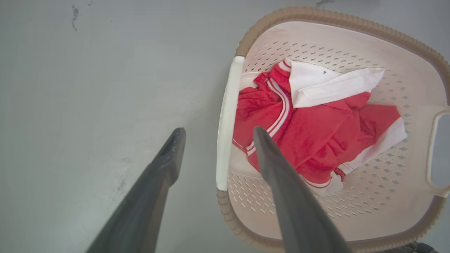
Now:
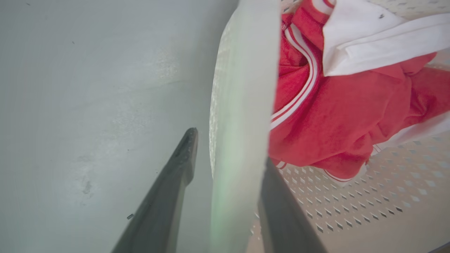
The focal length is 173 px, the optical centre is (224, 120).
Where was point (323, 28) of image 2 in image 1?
[289, 79]
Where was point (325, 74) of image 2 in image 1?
[293, 107]
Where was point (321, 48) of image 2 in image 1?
[289, 91]
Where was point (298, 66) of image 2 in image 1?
[275, 101]
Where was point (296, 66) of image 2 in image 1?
[274, 101]
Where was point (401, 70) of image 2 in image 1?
[346, 104]
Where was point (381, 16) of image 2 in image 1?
[324, 72]
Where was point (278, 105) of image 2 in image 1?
[265, 126]
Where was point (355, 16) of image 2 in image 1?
[307, 72]
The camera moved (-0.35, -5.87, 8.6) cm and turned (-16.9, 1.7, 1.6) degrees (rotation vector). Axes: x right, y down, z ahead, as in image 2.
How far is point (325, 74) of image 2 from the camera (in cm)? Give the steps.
Match in image 1: (293, 107)
Lens distortion: small
Without the rotation = (293, 107) rotated by (16.9, -1.7, -1.6) degrees = (291, 51)
Shift in x = 291 - 325 = -34 px
Pixels from centre = 291 - 224 = 67 px
Depth = (focal length * move right - pixels from centre * move ahead) / shift = (173 * (-0.35) - 67 * 8.6) / (-34) = (-60.55 - 576.2) / (-34) = -636.75 / (-34) = 18.7 cm
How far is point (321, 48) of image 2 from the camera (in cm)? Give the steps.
Match in image 1: (289, 91)
Lens distortion: small
Without the rotation = (289, 91) rotated by (16.9, -1.7, -1.6) degrees = (288, 33)
Shift in x = 288 - 321 = -33 px
Pixels from centre = 288 - 224 = 64 px
Depth = (focal length * move right - pixels from centre * move ahead) / shift = (173 * (-0.35) - 64 * 8.6) / (-33) = (-60.55 - 550.4) / (-33) = -610.95 / (-33) = 18.5 cm
